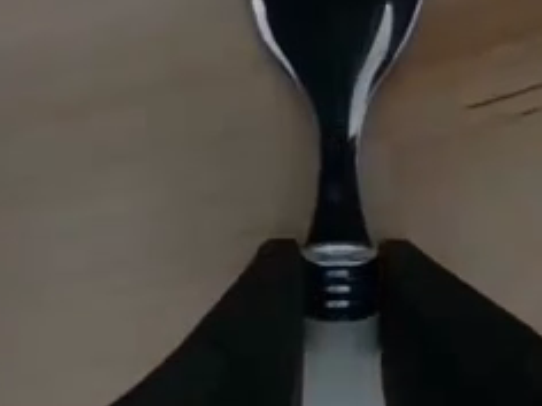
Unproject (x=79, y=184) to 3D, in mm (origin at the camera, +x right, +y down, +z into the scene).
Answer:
(-25, -2, 97)

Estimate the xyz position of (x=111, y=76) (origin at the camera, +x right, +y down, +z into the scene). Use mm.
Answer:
(-20, -16, 92)

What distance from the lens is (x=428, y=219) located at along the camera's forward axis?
0.099 meters

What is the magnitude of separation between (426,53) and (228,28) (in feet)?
0.080

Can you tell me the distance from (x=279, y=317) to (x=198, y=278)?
1.01 inches

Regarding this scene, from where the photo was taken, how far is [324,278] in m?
0.096

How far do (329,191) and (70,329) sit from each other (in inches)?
1.62

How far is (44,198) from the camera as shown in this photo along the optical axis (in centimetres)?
9.8

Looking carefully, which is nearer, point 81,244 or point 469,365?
point 469,365

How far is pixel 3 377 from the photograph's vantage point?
4.24 inches

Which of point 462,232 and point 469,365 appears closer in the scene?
point 469,365

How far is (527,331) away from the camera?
75 mm

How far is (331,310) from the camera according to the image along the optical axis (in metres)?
0.096

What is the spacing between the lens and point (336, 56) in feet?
0.281

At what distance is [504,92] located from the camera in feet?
0.303

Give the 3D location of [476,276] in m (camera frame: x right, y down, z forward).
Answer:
(0.028, 0.010, 0.102)

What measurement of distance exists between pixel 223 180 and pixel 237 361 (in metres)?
0.033

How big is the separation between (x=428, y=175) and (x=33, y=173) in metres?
0.051

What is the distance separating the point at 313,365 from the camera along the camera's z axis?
96mm
